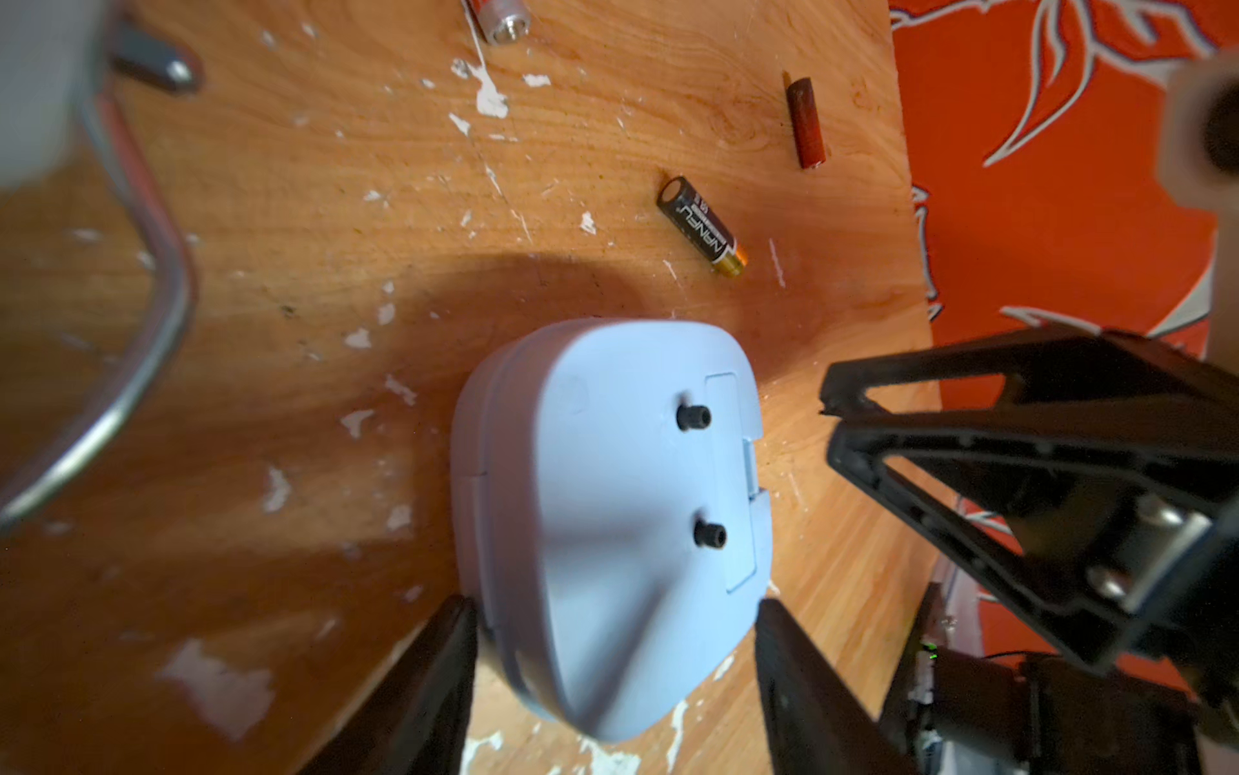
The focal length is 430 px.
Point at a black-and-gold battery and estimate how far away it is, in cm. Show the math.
Pixel: (681, 203)
Endpoints: (665, 186), (743, 269)
Size in pixels = √((743 - 665)² + (269 - 186)²) = 114 px
Actual size ≈ 4.9 cm
Distance from the camera = focal length · actual size / size in pixels = 430 · 4.9 / 114 = 18.5 cm
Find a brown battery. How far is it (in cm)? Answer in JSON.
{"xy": [810, 149], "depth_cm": 27.3}
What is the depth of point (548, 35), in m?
0.141
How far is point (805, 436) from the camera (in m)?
0.255
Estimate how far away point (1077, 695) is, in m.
0.293
